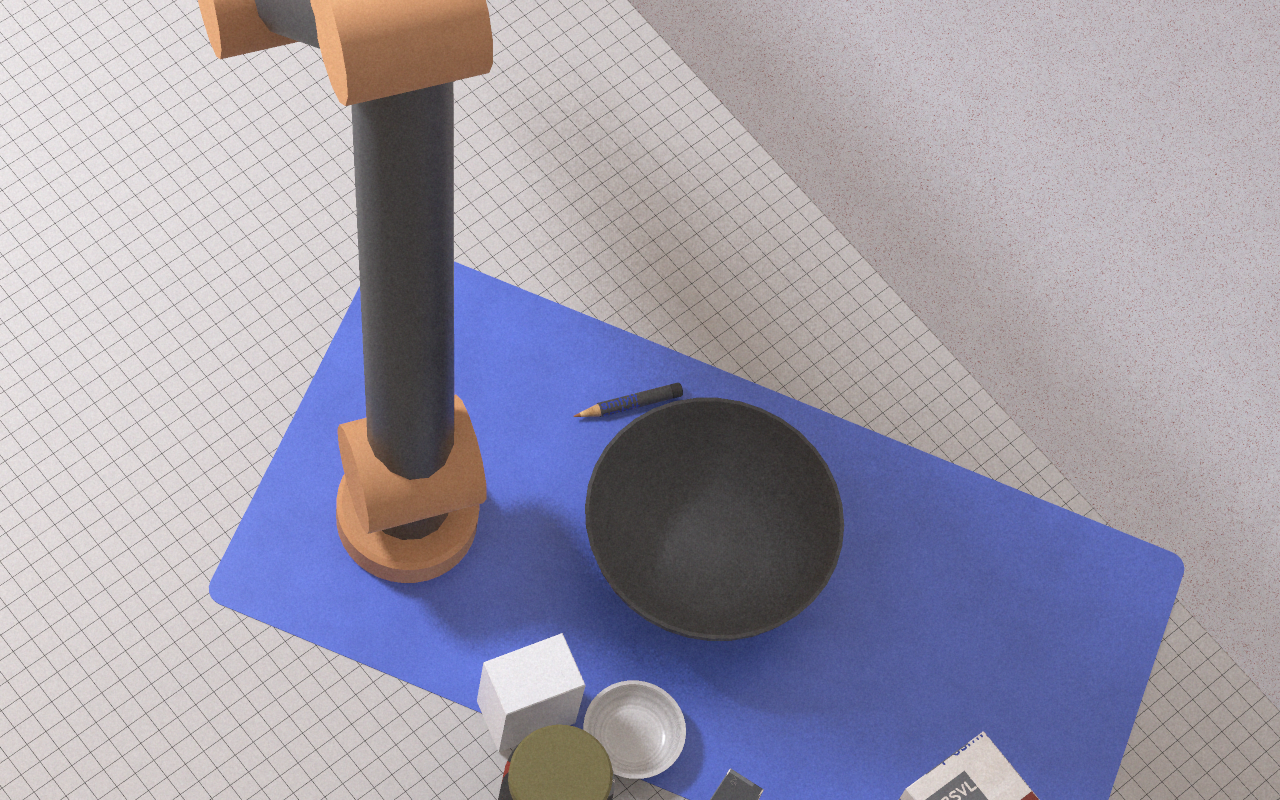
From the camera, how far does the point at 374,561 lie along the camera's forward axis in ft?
7.005

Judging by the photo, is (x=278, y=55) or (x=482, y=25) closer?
(x=482, y=25)

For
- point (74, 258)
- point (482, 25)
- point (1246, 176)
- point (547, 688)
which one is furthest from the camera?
point (1246, 176)

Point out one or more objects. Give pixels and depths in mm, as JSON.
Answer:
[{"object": "marker", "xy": [633, 401], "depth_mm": 2237}, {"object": "bowl", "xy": [637, 728], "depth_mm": 2130}]

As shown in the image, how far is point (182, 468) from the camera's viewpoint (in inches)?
86.02

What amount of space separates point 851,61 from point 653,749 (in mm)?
1299

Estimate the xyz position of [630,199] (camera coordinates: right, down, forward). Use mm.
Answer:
(-8, -164, 2328)

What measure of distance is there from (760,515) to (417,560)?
27.4 centimetres

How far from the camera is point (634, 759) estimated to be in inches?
83.46

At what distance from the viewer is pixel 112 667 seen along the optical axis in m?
2.112

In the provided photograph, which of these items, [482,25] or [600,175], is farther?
[600,175]

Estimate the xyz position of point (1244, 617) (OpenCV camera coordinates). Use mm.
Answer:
(636, 229, 2987)

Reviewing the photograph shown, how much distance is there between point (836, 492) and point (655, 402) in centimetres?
17.8

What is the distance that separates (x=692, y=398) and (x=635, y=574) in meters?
0.142

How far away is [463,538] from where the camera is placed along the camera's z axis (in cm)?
214.8

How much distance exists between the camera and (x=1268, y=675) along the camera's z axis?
296.2cm

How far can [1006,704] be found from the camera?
2.175 meters

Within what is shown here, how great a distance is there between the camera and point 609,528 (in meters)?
2.170
